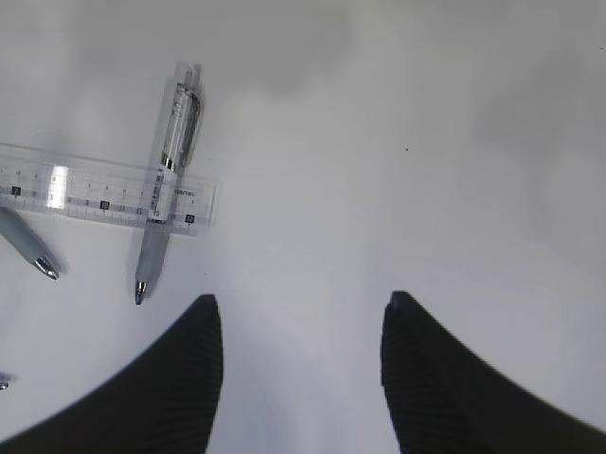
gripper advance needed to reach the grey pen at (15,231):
15.4 cm.
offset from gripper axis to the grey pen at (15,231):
Left: 16.7 cm, down: 5.4 cm.
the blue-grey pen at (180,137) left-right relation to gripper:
Left.
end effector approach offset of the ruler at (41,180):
16.4 cm.
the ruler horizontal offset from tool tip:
Left: 15.1 cm.
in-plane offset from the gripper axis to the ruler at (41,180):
Left: 15.1 cm, down: 2.6 cm.
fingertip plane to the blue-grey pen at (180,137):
17.7 cm.
